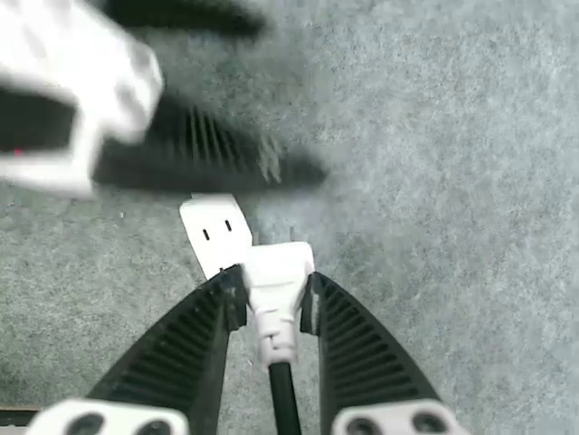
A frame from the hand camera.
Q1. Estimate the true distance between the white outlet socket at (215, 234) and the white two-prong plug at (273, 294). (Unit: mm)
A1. 95mm.

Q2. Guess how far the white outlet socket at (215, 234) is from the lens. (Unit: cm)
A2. 20.6cm.

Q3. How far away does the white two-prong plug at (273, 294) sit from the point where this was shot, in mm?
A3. 119mm.

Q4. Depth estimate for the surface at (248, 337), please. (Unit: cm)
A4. 24.2cm.

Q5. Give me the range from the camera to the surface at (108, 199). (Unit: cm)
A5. 21.1cm.

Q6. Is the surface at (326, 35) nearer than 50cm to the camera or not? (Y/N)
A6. Y.

